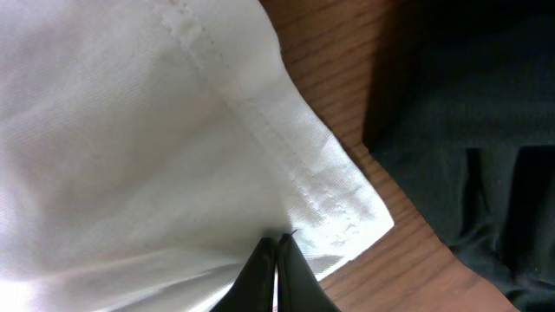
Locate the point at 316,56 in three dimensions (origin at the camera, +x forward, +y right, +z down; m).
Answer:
(0.084, 0.012, -0.029)

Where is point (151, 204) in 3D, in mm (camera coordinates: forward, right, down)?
(84, -37, 15)

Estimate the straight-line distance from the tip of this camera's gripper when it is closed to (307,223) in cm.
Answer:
1.6

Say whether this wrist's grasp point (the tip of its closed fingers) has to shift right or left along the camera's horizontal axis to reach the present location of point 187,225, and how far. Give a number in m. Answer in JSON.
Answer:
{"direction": "left", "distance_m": 0.027}

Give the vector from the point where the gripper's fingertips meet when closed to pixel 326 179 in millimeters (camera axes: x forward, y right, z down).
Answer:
(2, 18, -26)

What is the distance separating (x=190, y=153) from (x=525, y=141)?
93 millimetres

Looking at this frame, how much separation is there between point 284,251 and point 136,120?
0.055 m

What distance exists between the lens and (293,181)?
0.308 ft

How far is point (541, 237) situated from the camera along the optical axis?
4.02 inches

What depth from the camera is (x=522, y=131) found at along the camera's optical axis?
0.241 feet

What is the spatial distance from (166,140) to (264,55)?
3.7cm

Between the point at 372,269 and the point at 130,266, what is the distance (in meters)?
0.092

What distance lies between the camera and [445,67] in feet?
0.256

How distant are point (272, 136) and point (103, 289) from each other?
7.2 cm

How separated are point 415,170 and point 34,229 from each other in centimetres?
11.9

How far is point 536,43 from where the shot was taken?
2.61 inches

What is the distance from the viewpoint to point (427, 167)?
10.0 centimetres

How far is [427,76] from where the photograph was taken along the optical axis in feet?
0.263

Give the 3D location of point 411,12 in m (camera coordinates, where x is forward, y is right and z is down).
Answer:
(0.090, 0.044, -0.046)

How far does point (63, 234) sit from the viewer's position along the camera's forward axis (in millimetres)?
79

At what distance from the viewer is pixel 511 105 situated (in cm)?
7.1

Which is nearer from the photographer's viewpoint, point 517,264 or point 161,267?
point 161,267

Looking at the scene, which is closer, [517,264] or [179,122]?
[179,122]

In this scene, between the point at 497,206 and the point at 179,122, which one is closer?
the point at 179,122

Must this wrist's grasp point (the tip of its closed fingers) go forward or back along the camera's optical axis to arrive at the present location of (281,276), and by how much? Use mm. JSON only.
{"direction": "back", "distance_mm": 26}
